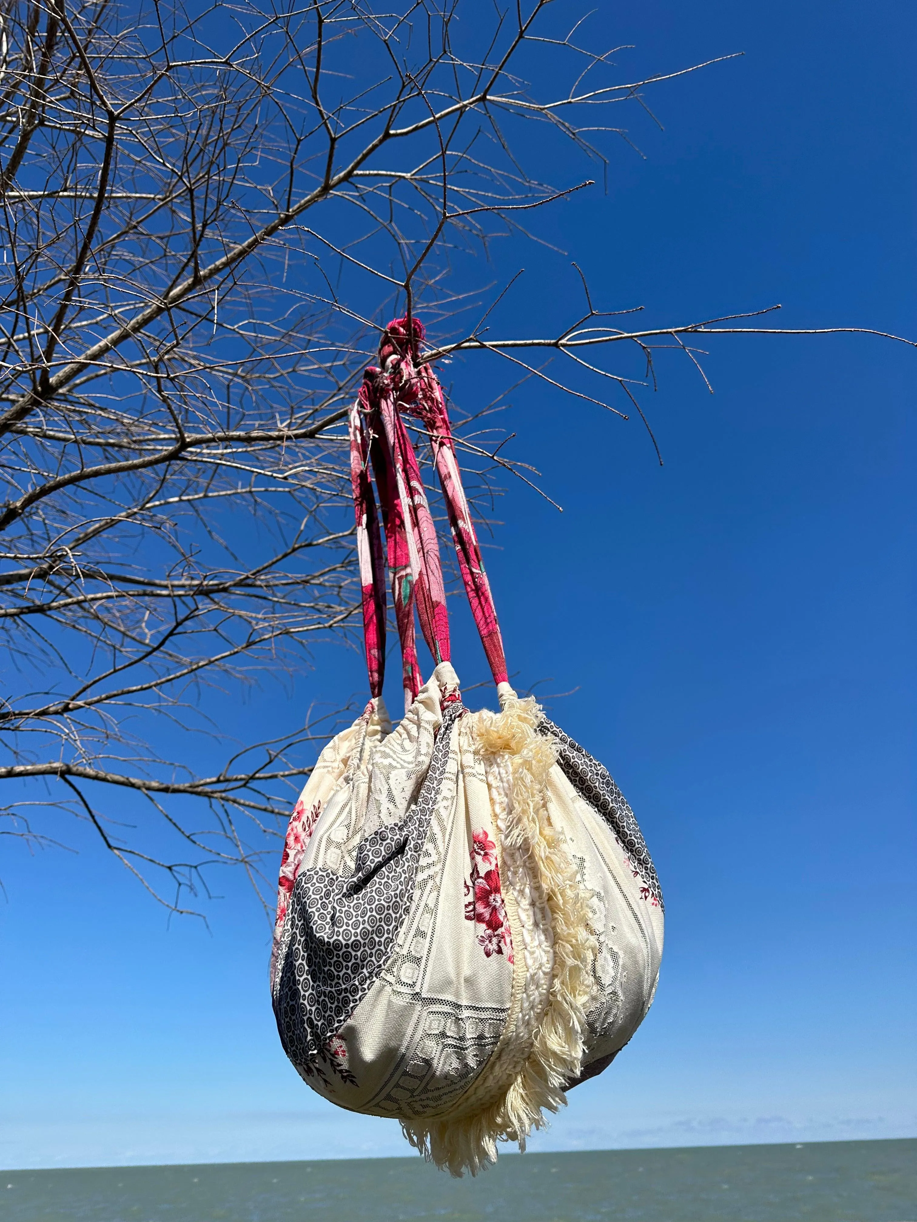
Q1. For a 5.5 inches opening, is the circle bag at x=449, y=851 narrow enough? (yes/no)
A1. no

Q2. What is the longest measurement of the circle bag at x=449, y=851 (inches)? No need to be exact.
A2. 27 inches

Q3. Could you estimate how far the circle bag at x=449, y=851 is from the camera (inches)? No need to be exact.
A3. 39 inches

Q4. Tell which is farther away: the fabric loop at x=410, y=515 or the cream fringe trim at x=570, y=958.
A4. the fabric loop

